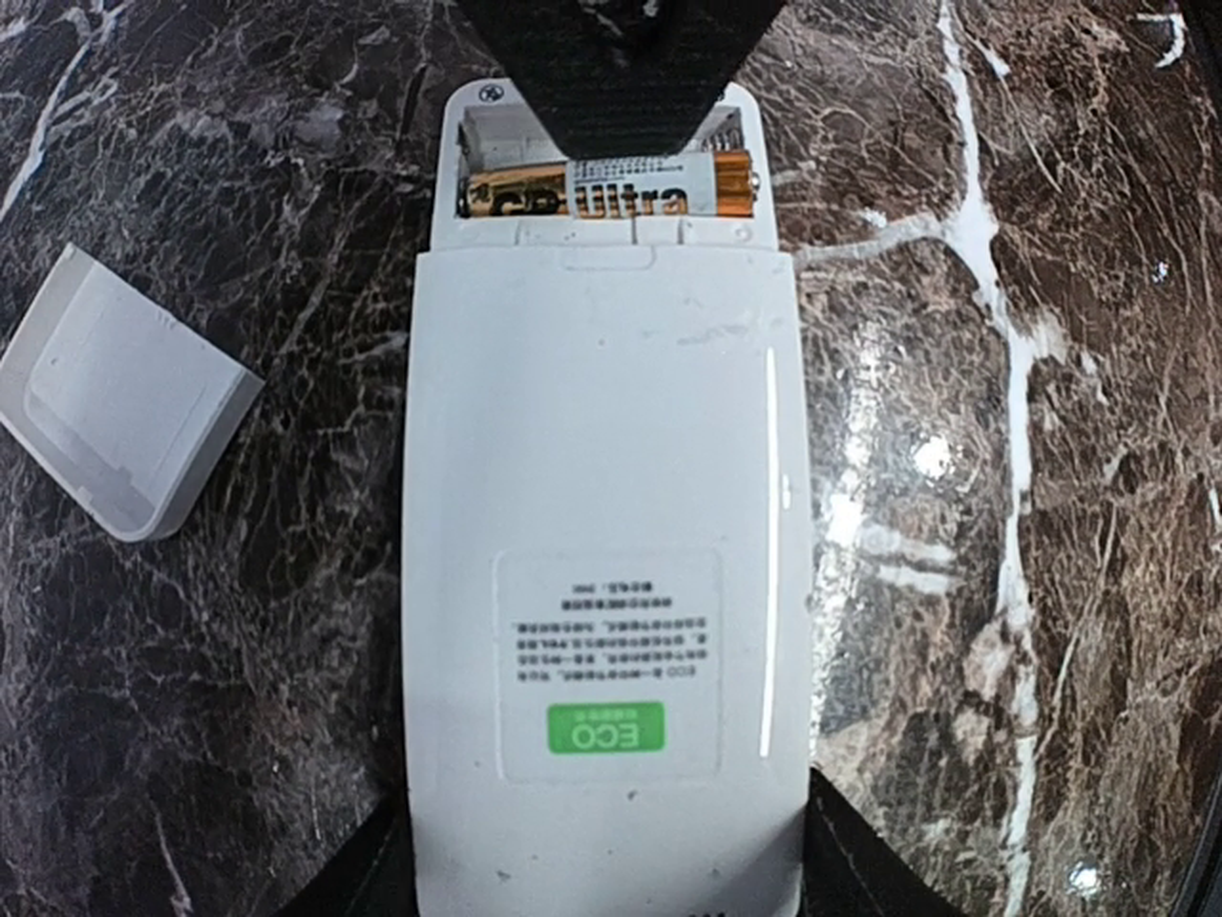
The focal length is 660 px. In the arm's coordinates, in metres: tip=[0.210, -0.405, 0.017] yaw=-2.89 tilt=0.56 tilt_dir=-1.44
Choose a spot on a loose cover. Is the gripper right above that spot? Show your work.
Loose cover: at (121, 419)
Going straight down, the gripper lands at: (610, 808)
Error right in the picture ≈ -0.089 m
Error up in the picture ≈ 0.063 m
Picture right, in the arm's axes = (cos(yaw), sin(yaw)) = (cos(-2.89), sin(-2.89)) = (-0.969, -0.249)
Picture up, in the arm's axes = (-sin(yaw), cos(yaw)) = (0.249, -0.969)
Move = error right · picture right + error up · picture up = -0.089 · (-0.969, -0.249) + 0.063 · (0.249, -0.969) = (0.102, -0.039) m
Target = tip + move = (0.210, -0.405) + (0.102, -0.039) = (0.312, -0.444) m
Distance to move = √(0.102² + (-0.039)²) = 0.109 m
Lined up (within 0.02 m)? 0.109 ≥ 0.02, so no
